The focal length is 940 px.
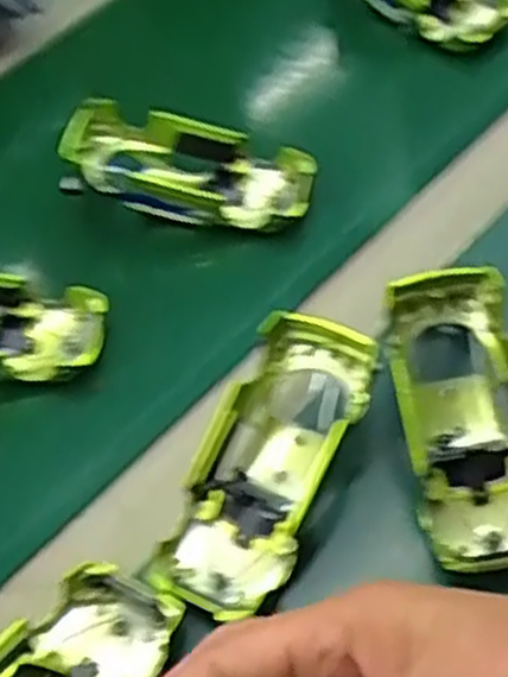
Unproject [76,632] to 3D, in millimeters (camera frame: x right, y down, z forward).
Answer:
(-73, 121, 377)

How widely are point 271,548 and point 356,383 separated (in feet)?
0.271

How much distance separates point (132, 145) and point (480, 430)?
0.878 ft

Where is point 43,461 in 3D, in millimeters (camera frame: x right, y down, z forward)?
(-105, 61, 462)

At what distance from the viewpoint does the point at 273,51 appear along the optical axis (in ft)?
2.753

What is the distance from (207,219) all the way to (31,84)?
0.776 ft

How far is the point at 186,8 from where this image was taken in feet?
2.687

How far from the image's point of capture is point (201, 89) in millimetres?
836

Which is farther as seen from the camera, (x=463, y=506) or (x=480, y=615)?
(x=463, y=506)

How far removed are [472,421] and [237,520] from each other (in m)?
0.114

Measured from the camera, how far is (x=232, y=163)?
54.9 cm

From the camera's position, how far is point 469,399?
16.51 inches

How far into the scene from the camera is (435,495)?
1.278 feet

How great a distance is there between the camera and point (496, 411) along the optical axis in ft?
1.365

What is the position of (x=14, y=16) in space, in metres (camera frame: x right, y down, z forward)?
(-0.158, -0.211, 0.641)

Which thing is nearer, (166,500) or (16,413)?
(166,500)

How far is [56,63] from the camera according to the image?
718 millimetres

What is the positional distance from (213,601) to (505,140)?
1.060 feet

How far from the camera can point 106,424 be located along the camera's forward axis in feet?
1.562

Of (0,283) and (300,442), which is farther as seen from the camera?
(0,283)

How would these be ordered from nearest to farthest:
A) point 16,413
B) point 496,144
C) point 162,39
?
1. point 16,413
2. point 496,144
3. point 162,39

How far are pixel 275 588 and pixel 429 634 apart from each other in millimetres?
142

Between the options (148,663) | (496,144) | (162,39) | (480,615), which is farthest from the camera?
(162,39)
